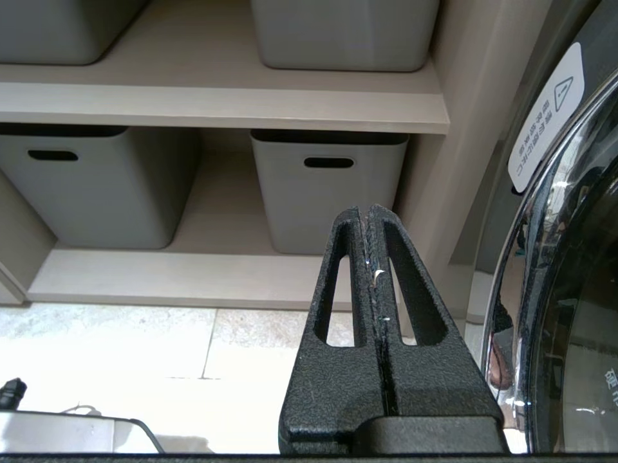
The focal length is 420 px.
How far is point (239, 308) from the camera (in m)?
0.83
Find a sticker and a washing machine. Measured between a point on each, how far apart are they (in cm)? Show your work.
Sticker: pixel (559, 98), depth ~ 26.2 cm
Washing machine: pixel (610, 355), depth ~ 22.3 cm
Difference across the image ~ 15.0 cm
Depth difference = 26.2 - 22.3 = 3.9 cm
Total distance = sqrt(difference across the image**2 + depth difference**2) = sqrt(15.0**2 + 3.9**2) = 15.5 cm
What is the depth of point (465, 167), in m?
0.48
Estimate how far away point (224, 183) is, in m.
1.00
